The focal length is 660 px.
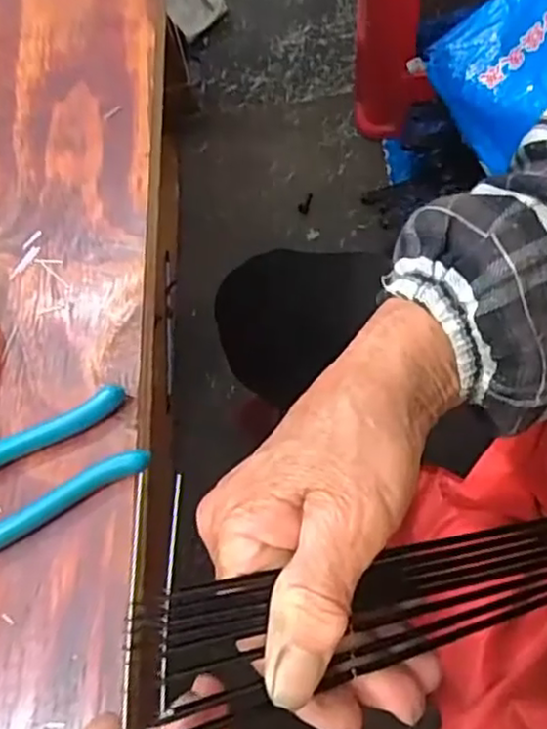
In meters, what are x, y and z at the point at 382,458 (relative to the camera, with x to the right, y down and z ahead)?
(0.037, 0.031, 0.221)

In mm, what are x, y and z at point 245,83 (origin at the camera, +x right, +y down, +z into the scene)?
(-51, -568, 1298)

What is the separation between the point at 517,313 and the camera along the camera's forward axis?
24.2 centimetres

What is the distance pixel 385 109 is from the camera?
114.0cm

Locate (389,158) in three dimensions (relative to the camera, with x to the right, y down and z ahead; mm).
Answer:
(216, -382, 1174)

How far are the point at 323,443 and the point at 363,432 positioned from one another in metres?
0.014

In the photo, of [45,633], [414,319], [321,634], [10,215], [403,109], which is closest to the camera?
[321,634]

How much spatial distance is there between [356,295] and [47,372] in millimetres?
314

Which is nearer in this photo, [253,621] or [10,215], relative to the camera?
[253,621]

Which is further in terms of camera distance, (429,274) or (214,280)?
(214,280)

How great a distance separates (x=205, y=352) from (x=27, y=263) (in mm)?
850

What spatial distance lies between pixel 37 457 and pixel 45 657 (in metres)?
0.082

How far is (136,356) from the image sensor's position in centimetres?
31.8

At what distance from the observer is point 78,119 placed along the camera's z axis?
0.356 meters

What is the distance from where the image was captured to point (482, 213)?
24.4 centimetres

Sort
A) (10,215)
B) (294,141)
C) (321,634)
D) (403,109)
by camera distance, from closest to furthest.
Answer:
(321,634) < (10,215) < (403,109) < (294,141)

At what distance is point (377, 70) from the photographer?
108.4cm

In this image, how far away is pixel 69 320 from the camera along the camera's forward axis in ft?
1.069

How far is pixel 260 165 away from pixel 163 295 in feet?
0.985

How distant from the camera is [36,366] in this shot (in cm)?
32.3

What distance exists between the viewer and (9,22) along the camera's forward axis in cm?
38.6

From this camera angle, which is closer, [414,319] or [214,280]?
[414,319]

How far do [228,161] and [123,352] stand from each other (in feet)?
3.169
